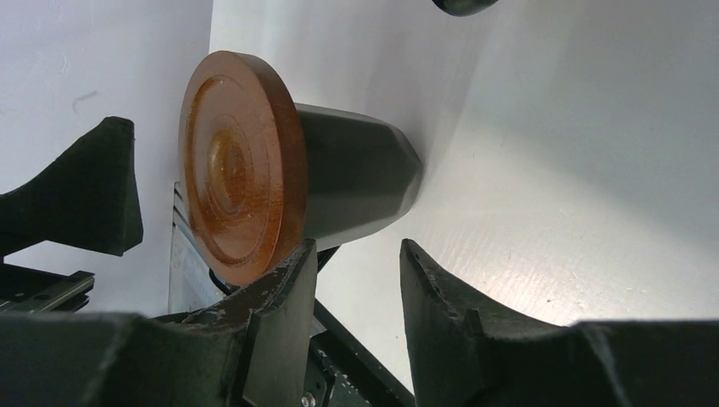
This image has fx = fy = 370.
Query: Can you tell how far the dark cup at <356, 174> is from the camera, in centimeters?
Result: 18.4
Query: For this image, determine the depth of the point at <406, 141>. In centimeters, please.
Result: 23.7
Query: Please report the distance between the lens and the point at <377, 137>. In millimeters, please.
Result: 206
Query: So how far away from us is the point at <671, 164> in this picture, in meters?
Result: 0.151
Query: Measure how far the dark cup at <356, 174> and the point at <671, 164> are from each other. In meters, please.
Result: 0.136
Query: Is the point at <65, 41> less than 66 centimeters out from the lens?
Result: Yep.
